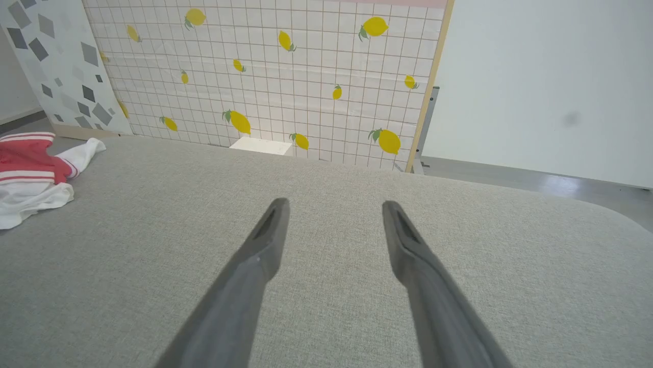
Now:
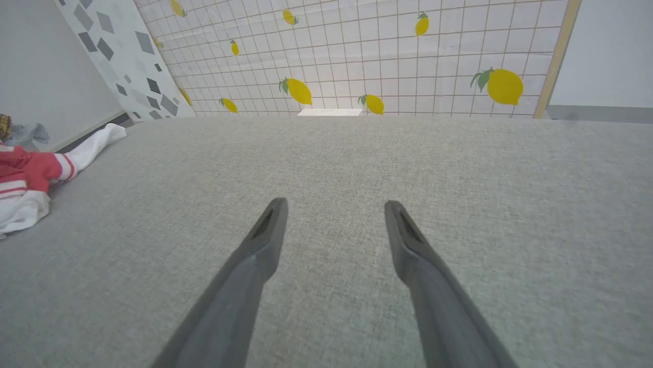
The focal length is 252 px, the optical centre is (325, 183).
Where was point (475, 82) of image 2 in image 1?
[371, 136]
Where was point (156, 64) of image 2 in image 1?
[97, 75]
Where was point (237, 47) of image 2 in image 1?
[187, 78]
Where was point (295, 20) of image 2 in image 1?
[243, 69]
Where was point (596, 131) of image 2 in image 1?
[394, 176]
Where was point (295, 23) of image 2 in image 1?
[243, 71]
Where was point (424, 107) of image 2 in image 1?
[337, 148]
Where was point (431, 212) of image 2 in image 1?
[311, 204]
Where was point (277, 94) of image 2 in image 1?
[219, 121]
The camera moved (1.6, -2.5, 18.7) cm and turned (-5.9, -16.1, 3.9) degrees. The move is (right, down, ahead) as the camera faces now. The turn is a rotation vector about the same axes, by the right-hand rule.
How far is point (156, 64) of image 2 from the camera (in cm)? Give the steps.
Match in image 1: (97, 75)
Lens distortion: too large to triangulate
Depth: about 101.6 cm
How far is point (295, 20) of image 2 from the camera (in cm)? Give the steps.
Match in image 1: (243, 69)
Lens distortion: small
Without the rotation = (243, 69) rotated by (5.9, 16.1, -3.9) degrees = (306, 47)
Disparity in y = 47 - 20 = 27 px
Pixels from centre = 47 - 183 = -136 px
Depth = (focal length * move down - pixels from centre * move ahead) / disparity = (252 * (-2.5) - (-136) * 18.7) / 27 = (-630 - (-2543.2)) / 27 = 1913.2 / 27 = 70.9 cm
